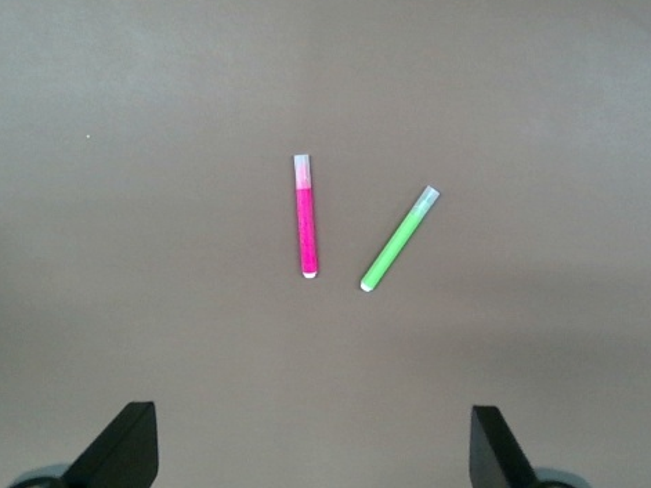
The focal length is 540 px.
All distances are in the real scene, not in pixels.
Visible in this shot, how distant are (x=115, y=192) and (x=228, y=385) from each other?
0.814ft

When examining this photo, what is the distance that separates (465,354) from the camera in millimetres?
606

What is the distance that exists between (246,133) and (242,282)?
0.163 meters

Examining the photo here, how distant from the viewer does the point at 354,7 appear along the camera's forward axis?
539 mm

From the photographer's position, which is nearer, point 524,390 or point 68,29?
point 68,29

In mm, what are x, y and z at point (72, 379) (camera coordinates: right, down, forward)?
(-288, 154, 628)

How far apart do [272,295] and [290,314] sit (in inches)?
1.17

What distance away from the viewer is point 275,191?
1.896ft

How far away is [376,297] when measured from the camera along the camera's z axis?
59.7 cm

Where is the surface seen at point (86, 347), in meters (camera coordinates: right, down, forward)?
(-0.269, 0.116, 0.620)

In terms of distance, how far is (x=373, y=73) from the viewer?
55.1 centimetres

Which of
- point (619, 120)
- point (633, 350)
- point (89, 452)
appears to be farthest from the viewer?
point (633, 350)

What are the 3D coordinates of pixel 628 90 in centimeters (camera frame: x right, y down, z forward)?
(32.2, -16.3, 54.4)

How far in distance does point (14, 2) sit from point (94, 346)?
37.3 cm

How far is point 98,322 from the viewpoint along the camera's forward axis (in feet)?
2.014

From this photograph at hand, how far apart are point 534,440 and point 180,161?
515 mm

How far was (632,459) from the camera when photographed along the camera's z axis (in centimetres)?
62.5

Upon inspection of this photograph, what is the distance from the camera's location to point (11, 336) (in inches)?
24.43

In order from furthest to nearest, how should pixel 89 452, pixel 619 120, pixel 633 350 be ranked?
1. pixel 633 350
2. pixel 619 120
3. pixel 89 452

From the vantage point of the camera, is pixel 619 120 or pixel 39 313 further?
pixel 39 313

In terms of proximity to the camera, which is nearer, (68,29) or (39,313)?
(68,29)

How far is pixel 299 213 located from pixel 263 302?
109 mm

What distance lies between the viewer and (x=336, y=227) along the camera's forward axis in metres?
0.583
